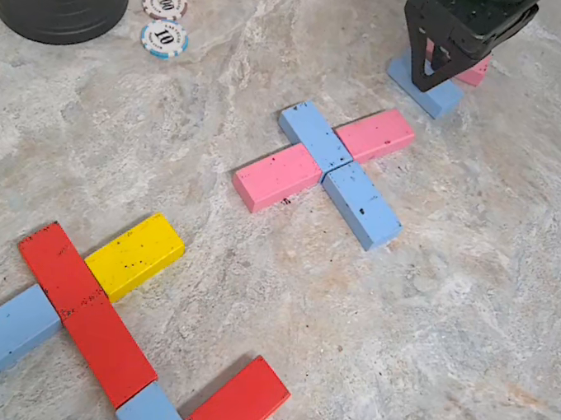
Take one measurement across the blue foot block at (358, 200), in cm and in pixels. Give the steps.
Real size: about 6.1 cm
Edges: (338, 169), (386, 241)
Size in pixels = sqrt((386 - 338)^2 + (241 - 169)^2) = 87 px
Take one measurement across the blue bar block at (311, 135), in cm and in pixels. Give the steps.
Real size: about 5.8 cm
Edges: (290, 107), (336, 167)
Size in pixels = sqrt((336 - 290)^2 + (167 - 107)^2) = 76 px
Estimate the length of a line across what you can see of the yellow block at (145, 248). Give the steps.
Real size: about 5.8 cm
Edges: (98, 281), (174, 229)
Size in pixels = sqrt((174 - 98)^2 + (281 - 229)^2) = 92 px
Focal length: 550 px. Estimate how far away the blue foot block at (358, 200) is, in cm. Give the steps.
Depth = focal length * real size / size in pixels = 550 * 6.1 / 87 = 38.6 cm
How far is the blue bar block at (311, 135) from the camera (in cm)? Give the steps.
Depth = focal length * real size / size in pixels = 550 * 5.8 / 76 = 42.0 cm
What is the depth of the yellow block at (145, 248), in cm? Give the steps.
Depth = focal length * real size / size in pixels = 550 * 5.8 / 92 = 34.7 cm
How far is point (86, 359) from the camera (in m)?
0.329
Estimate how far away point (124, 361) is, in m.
0.330
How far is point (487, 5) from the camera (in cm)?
37.5
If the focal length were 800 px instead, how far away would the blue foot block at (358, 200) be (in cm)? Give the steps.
Depth = focal length * real size / size in pixels = 800 * 6.1 / 87 = 56.1 cm
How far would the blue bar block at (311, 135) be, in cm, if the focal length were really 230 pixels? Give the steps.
Depth = focal length * real size / size in pixels = 230 * 5.8 / 76 = 17.6 cm
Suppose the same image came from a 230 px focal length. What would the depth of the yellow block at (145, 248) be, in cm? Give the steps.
Depth = focal length * real size / size in pixels = 230 * 5.8 / 92 = 14.5 cm
